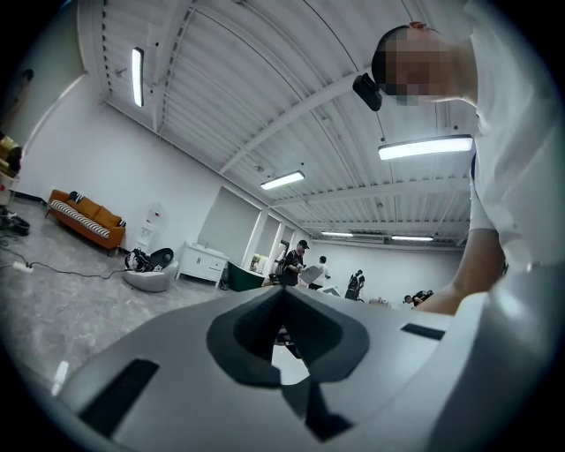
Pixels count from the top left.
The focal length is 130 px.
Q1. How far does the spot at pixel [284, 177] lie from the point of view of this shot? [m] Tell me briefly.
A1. The spot at pixel [284, 177] lies at roughly 2.4 m from the camera.

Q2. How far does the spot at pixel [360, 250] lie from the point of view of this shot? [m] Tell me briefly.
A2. The spot at pixel [360, 250] lies at roughly 4.5 m from the camera.

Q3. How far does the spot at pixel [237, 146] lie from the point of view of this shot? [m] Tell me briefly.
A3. The spot at pixel [237, 146] lies at roughly 2.4 m from the camera.

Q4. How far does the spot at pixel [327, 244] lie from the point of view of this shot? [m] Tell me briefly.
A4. The spot at pixel [327, 244] lies at roughly 5.3 m from the camera.

